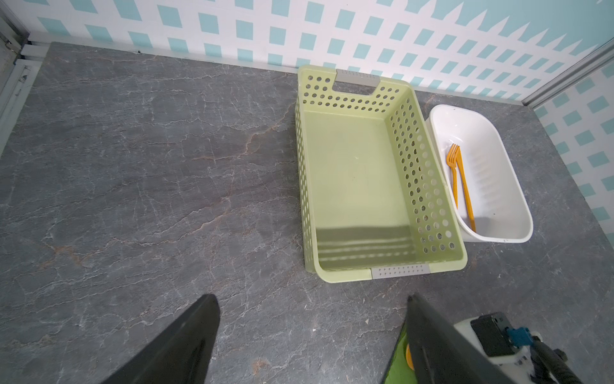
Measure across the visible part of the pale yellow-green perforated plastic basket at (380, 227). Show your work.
Real size ≈ 29.6 cm
Opposite edges: (368, 75), (387, 277)
Size in pixels = √((387 − 368)² + (277 − 75)²) = 203 px
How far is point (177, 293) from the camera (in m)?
0.258
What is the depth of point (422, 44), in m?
0.464
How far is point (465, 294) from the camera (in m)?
0.354
